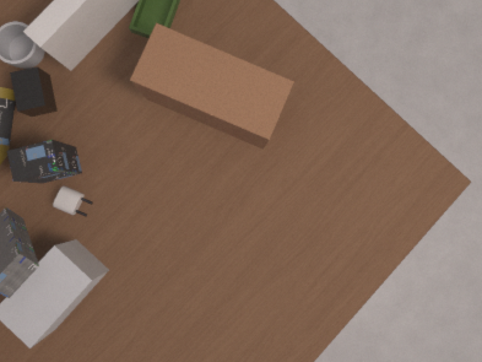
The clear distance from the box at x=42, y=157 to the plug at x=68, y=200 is 1.2 cm.
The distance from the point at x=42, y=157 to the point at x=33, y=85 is 12.7 cm.
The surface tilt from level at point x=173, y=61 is 0°.
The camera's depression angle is 88°.
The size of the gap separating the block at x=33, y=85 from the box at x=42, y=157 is 5.9 cm.
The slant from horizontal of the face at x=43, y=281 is 0°.
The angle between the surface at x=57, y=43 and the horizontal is 90°.
